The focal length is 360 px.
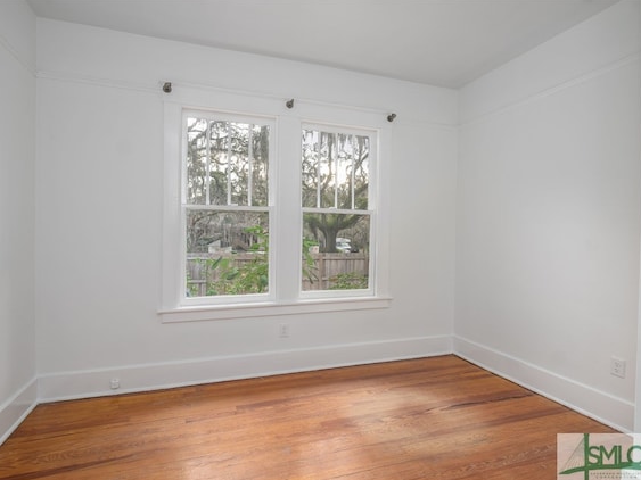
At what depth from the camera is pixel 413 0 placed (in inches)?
94.1

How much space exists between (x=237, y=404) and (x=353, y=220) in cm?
193

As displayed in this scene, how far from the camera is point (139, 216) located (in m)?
2.78

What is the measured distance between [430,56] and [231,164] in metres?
1.96

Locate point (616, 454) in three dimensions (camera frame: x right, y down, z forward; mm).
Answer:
(1697, 1233, 2132)

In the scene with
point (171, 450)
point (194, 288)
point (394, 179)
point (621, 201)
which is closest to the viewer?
point (171, 450)

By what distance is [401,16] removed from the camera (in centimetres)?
257

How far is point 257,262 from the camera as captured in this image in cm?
324

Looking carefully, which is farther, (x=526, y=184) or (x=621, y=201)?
(x=526, y=184)

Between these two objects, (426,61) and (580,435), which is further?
(426,61)

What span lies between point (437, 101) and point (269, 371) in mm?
3130

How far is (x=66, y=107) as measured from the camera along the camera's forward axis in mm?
2575

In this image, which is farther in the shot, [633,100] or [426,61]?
[426,61]

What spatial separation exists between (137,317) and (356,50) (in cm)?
282

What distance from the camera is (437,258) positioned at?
3.82m

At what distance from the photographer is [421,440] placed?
2203mm

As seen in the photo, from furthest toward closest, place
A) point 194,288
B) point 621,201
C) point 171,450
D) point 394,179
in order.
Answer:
1. point 394,179
2. point 194,288
3. point 621,201
4. point 171,450

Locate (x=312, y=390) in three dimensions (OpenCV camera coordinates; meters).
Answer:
(-0.07, 1.20, 2.86)

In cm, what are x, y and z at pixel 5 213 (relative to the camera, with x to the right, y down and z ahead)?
(-191, -16, 213)

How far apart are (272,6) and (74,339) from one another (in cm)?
278

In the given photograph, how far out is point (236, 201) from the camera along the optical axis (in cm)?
313

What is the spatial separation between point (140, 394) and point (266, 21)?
295cm

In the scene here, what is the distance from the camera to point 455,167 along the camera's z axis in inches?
152
